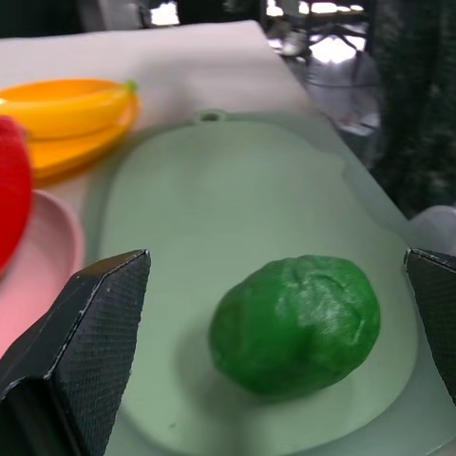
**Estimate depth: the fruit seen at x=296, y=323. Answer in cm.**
12.8

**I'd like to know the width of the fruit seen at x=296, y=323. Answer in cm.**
6.7

